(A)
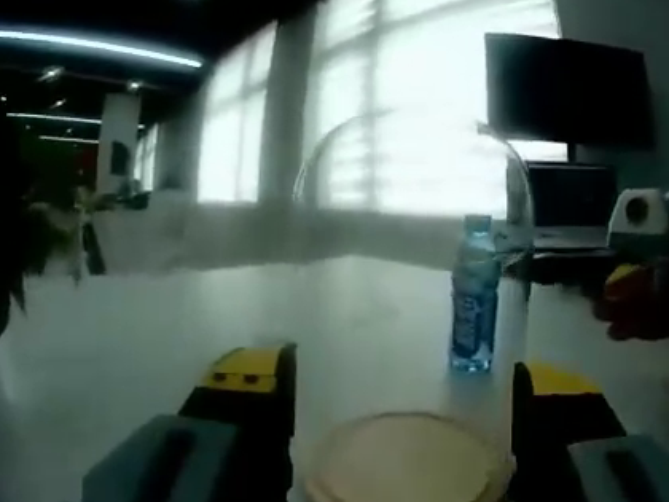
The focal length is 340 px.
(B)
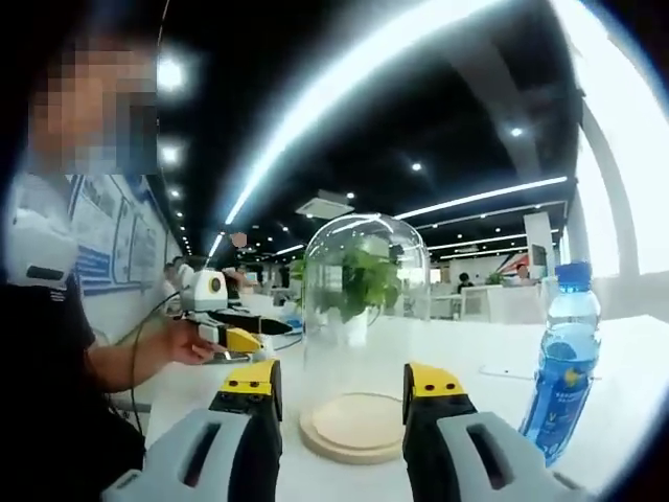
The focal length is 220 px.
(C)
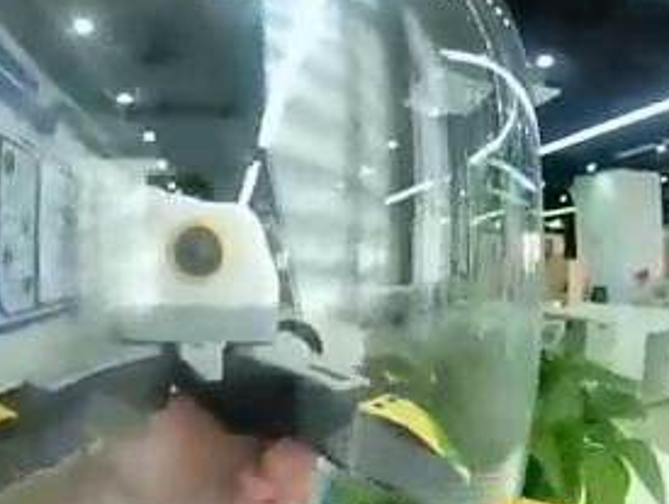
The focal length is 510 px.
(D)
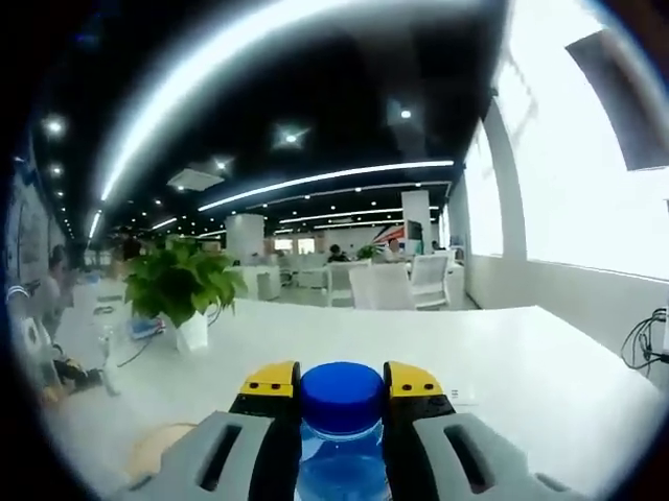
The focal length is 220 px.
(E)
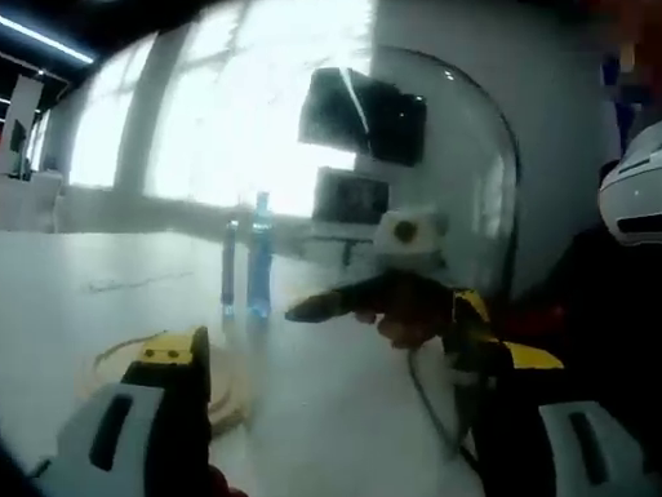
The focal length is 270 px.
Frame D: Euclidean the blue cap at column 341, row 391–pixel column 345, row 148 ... 373.6 centimetres
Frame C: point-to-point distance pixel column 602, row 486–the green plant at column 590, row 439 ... 4.7 centimetres
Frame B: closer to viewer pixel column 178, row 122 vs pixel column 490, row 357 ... pixel column 490, row 357
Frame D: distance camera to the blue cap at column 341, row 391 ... 8.0 centimetres
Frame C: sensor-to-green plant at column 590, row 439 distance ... 42.0 centimetres
